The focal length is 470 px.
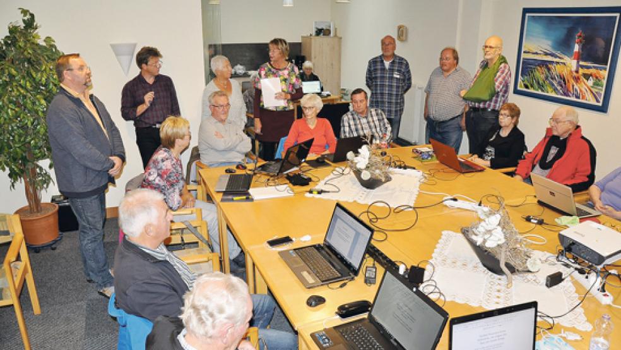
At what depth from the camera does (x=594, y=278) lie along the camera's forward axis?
239 cm

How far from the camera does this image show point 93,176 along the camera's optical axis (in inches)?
142

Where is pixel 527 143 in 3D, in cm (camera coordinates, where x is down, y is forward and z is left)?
(-41, 613, -281)

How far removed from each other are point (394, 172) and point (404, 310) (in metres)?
2.28

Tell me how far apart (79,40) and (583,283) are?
15.5 ft

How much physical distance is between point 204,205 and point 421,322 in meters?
2.59

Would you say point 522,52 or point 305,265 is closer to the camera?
point 305,265

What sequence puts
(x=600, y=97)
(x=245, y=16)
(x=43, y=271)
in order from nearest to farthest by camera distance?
(x=43, y=271) → (x=600, y=97) → (x=245, y=16)

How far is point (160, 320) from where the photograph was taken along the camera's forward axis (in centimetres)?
192

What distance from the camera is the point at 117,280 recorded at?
2201 mm

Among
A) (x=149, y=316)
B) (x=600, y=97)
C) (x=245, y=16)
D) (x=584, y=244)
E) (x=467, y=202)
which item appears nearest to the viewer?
(x=149, y=316)

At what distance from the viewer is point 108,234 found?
484cm

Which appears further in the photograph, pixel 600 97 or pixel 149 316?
pixel 600 97

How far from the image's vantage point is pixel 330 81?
34.9ft

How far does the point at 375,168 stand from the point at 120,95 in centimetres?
292

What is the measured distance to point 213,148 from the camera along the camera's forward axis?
4547 millimetres

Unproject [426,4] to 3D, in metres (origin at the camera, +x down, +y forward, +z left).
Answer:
(-2.68, 7.46, -1.83)

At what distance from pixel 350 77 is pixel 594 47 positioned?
18.3 ft

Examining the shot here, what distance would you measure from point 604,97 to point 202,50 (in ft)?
14.3

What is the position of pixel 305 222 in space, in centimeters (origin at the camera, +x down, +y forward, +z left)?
(32, 321, 4)

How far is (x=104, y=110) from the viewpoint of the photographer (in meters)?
3.80

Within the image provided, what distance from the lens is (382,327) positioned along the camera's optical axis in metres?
2.07

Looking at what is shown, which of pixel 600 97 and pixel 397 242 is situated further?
pixel 600 97
